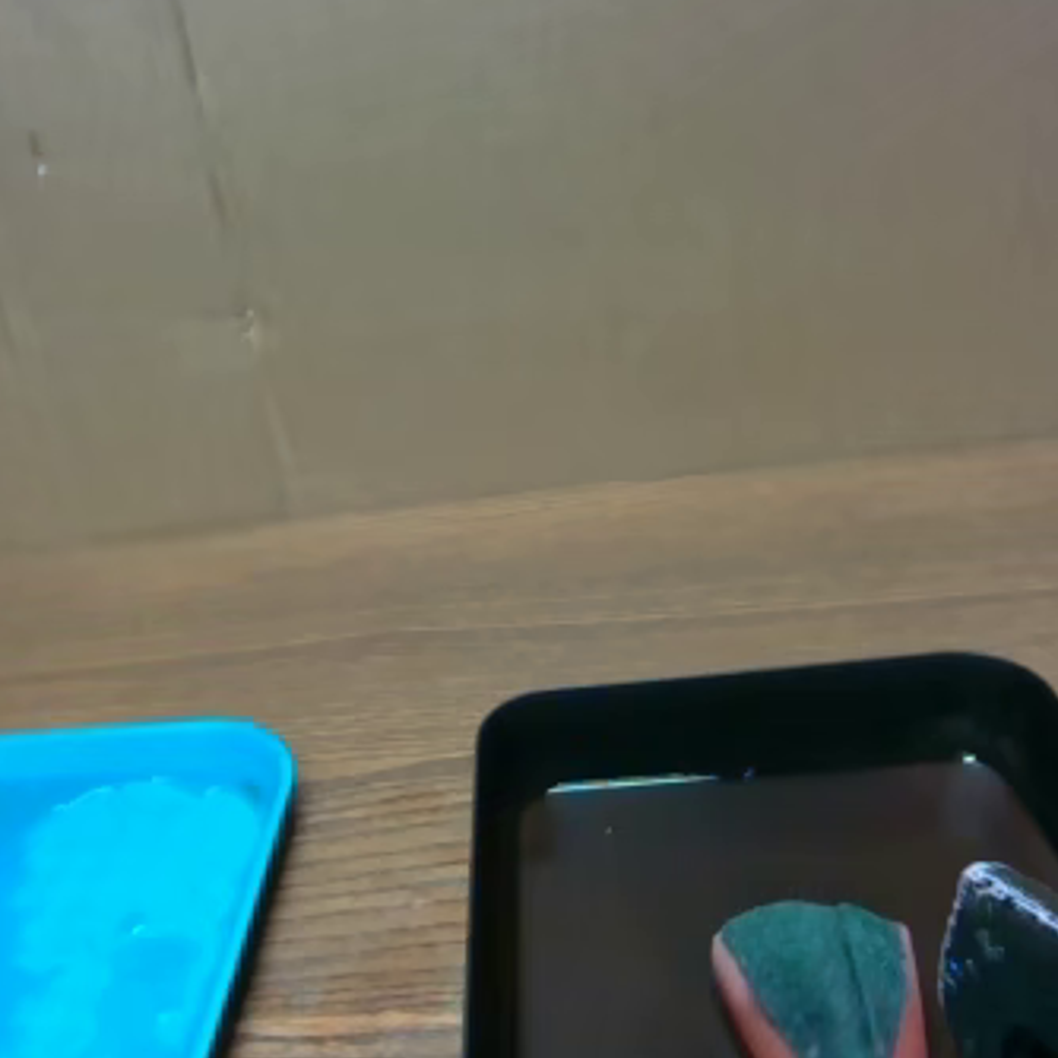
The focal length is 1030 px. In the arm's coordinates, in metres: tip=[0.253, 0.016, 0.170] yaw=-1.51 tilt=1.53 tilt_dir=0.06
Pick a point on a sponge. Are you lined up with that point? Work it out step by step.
Sponge: pixel (812, 961)
Where the gripper would land if it went straight down: below the picture
Error right in the picture ≈ 0.071 m
Error up in the picture ≈ 0.116 m
Picture right, in the arm's axes = (cos(yaw), sin(yaw)) = (cos(-1.51), sin(-1.51)) = (0.061, -0.998)
Picture up, in the arm's axes = (-sin(yaw), cos(yaw)) = (0.998, 0.061)
Move = error right × picture right + error up × picture up = 0.071 × (0.061, -0.998) + 0.116 × (0.998, 0.061) = (0.120, -0.064) m
Target = tip + move = (0.253, 0.016) + (0.120, -0.064) = (0.373, -0.048) m
Distance to move = √(0.120² + (-0.064)²) = 0.136 m
Lined up (within 0.02 m)? 0.136 ≥ 0.02, so no
